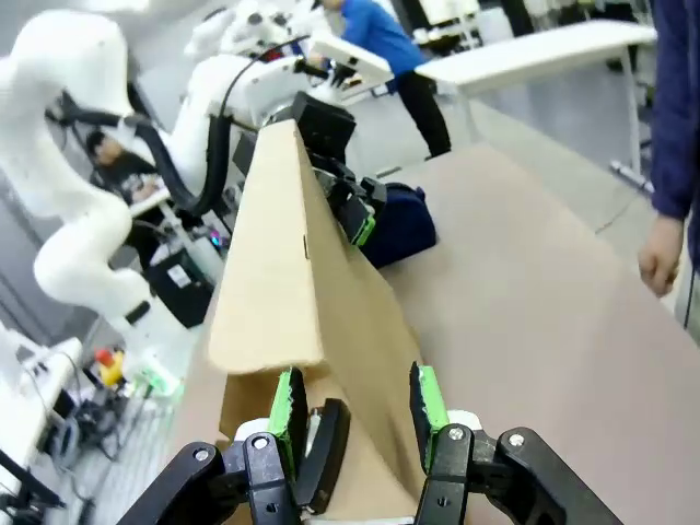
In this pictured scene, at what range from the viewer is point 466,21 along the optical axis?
3847 millimetres

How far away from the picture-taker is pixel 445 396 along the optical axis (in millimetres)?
362

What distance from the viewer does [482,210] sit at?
0.582 metres

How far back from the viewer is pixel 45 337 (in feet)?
8.228

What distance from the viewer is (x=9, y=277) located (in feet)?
7.252

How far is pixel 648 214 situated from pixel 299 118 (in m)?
1.877

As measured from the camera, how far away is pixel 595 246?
42.6 cm

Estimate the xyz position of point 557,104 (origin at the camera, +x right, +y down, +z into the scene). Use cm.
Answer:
(180.1, -145.3, 294.0)

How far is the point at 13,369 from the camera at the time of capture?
0.606 metres

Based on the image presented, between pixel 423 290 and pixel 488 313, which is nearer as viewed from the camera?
pixel 488 313

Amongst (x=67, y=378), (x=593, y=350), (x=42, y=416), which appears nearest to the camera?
(x=593, y=350)

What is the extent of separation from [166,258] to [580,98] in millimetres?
3452

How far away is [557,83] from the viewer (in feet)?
11.073

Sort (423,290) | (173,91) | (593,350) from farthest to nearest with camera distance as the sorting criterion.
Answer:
(173,91) → (423,290) → (593,350)

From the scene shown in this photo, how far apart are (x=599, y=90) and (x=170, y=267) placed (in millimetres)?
3738

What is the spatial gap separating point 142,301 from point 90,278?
12.4cm

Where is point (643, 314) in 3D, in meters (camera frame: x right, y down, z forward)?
(0.297, 0.044, 0.325)

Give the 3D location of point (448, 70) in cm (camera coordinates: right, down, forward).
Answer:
(41.7, -85.0, 150.9)

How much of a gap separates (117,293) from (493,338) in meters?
0.601

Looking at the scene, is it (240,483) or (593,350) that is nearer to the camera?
(240,483)

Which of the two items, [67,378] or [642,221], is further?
[642,221]

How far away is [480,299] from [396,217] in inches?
6.53

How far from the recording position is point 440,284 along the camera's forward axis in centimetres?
49.1
